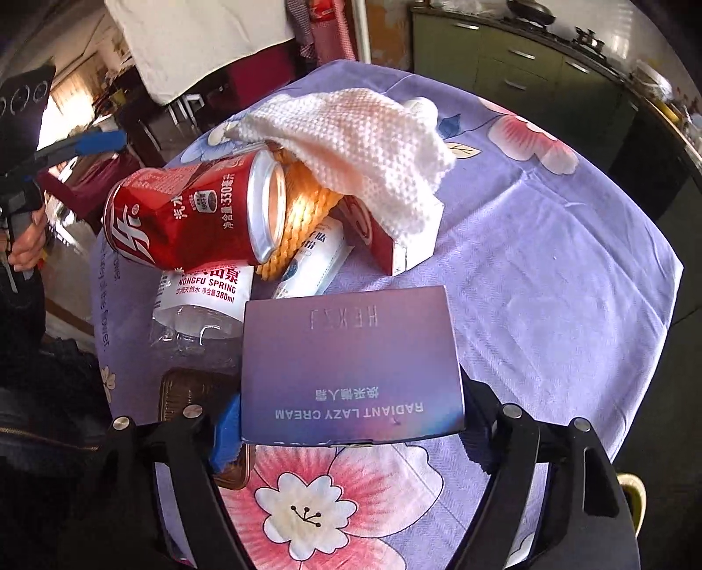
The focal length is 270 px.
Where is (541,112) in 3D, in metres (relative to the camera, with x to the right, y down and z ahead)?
(1.140, -1.044, 1.039)

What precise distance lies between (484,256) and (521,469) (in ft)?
0.529

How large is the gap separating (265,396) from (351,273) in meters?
0.119

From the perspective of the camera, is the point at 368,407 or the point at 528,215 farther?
the point at 528,215

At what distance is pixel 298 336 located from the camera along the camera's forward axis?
0.288ft

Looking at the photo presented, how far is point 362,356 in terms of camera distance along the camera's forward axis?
0.274ft

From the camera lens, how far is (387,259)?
0.171 meters

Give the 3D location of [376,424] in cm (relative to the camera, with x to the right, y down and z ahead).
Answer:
(0.8, 4.1, 7.5)

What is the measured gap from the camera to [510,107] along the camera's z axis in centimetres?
115.6

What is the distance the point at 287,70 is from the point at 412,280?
1.469m

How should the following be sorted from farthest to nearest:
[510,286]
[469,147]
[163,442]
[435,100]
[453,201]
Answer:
[435,100] → [469,147] → [453,201] → [510,286] → [163,442]

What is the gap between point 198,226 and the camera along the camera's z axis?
0.389 ft

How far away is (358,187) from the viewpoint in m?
0.131

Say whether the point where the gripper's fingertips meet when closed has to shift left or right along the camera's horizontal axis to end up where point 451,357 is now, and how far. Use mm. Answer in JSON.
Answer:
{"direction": "right", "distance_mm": 32}

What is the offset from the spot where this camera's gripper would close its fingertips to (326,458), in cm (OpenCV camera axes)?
(-1.4, 6.1, 0.5)

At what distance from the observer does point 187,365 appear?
0.168 m

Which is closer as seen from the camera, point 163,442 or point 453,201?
point 163,442

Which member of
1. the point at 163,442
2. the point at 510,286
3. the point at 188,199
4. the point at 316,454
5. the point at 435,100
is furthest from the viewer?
the point at 435,100

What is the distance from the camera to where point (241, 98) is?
982 millimetres

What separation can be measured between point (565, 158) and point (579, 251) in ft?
0.424

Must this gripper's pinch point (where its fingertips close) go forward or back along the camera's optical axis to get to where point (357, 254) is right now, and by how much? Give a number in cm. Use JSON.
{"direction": "forward", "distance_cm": 6.3}

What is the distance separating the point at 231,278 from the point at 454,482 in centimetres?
17.1

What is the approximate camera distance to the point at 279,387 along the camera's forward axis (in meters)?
0.081

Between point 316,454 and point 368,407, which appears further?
point 316,454

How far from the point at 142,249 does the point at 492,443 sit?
183 millimetres

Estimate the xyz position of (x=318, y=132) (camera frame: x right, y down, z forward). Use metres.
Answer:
(-0.016, -0.084, 0.128)

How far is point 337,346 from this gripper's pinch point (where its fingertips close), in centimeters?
4.8
